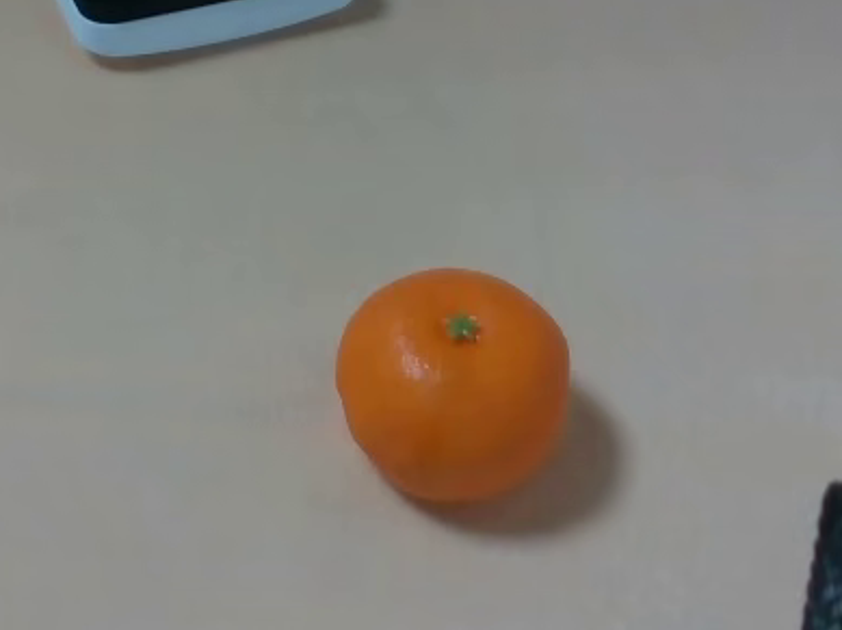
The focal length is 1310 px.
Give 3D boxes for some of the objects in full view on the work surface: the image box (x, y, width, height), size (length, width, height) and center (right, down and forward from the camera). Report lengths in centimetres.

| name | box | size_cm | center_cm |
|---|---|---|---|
| orange fruit | [336, 268, 233, 234] | [6.8, 6.5, 5.7] | [0.7, 2.8, 43.0] |

